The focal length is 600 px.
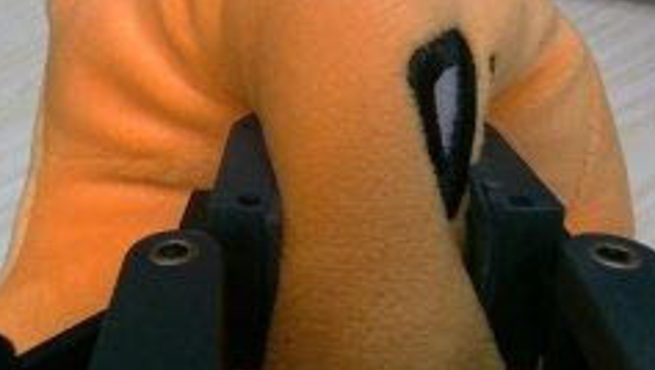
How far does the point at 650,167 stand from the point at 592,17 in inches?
3.08

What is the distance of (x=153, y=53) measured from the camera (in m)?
0.129

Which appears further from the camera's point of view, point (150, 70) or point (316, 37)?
point (150, 70)

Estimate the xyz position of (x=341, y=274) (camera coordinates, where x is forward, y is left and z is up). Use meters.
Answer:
(0.080, -0.002, -0.012)

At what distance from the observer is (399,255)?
3.11 inches

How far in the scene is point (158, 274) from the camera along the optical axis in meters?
0.069

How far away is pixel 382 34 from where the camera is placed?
85 millimetres

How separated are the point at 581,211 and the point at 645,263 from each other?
0.182 ft

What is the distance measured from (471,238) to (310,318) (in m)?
0.025

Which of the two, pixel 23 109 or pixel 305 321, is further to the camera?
pixel 23 109

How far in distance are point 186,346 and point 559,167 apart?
0.091m

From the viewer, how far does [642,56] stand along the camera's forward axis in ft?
0.870

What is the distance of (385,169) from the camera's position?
8.1 cm

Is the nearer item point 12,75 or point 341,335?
point 341,335

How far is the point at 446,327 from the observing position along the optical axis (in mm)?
78

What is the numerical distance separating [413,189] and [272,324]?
26mm

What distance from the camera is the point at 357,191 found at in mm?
81

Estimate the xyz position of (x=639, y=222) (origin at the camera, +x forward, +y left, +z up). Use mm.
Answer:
(234, -119, -14)

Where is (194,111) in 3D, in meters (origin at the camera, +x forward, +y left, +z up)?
(0.128, 0.029, 0.016)

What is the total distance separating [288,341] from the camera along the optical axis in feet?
0.265

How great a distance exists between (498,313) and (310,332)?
26 mm

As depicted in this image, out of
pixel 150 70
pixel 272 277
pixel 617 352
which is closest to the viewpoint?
pixel 617 352

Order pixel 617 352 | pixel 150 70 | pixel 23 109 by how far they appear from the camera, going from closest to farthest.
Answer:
pixel 617 352, pixel 150 70, pixel 23 109
